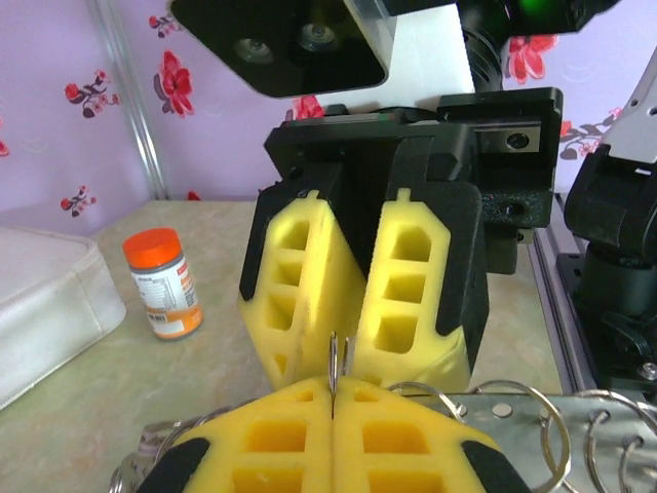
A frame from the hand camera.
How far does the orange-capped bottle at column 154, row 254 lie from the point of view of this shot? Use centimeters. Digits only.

37.8

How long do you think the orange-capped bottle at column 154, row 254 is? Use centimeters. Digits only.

11.5

